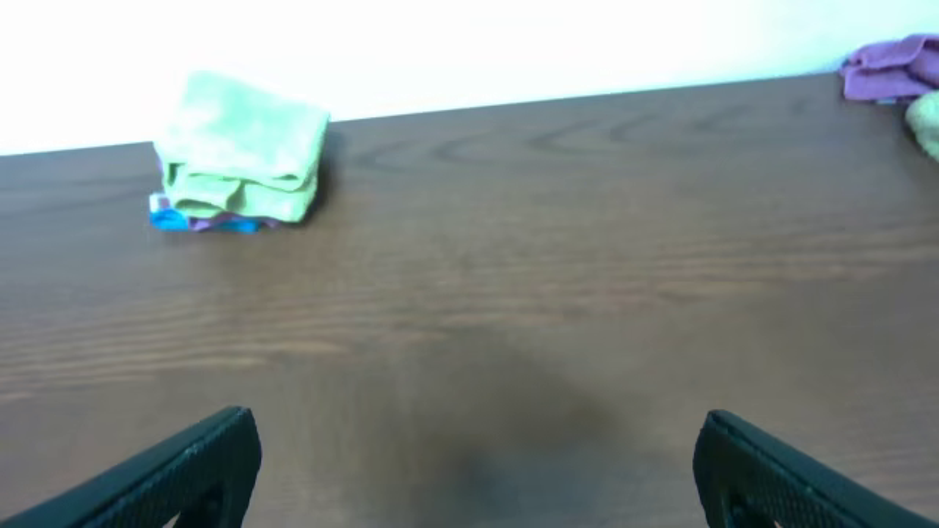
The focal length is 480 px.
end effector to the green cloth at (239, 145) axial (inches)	13
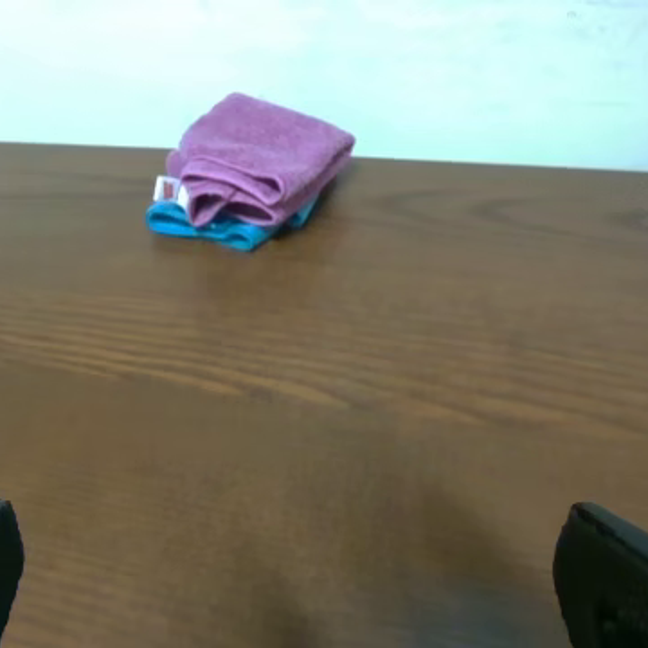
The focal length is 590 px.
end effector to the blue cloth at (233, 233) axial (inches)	15
